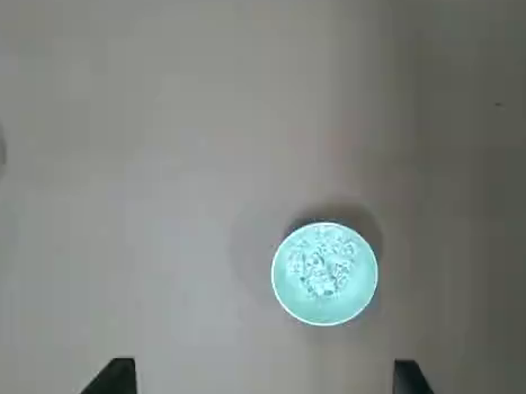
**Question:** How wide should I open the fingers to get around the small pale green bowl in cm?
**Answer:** about 13.7 cm

